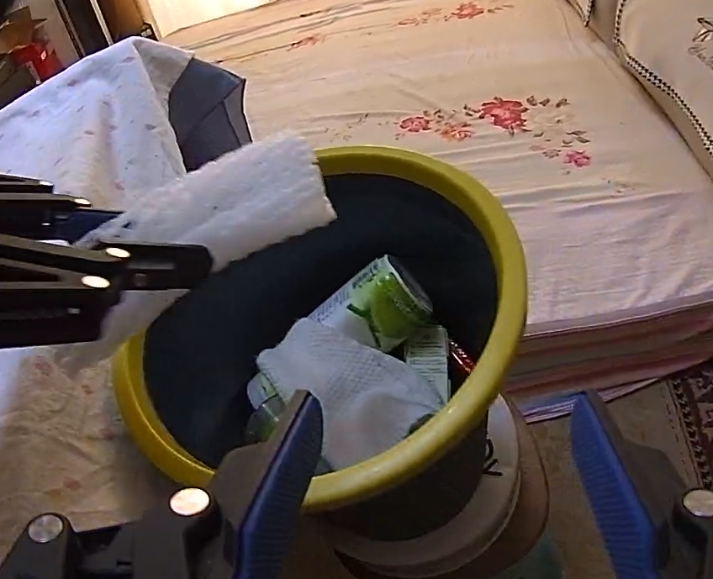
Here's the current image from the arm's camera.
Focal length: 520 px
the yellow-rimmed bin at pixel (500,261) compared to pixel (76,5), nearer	The yellow-rimmed bin at pixel (500,261)
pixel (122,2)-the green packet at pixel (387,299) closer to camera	The green packet at pixel (387,299)
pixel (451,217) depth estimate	30 cm
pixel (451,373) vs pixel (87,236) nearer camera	Pixel (87,236)
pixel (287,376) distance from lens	35 cm
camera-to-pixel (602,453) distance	9 cm
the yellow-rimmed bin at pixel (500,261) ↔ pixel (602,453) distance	16 cm
